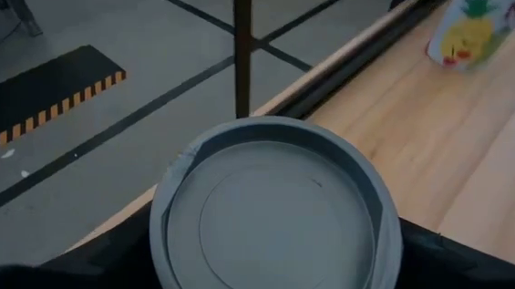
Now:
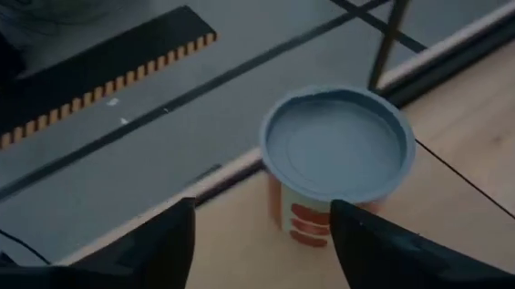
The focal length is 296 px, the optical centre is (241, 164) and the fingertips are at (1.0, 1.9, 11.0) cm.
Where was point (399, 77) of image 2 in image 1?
[289, 95]
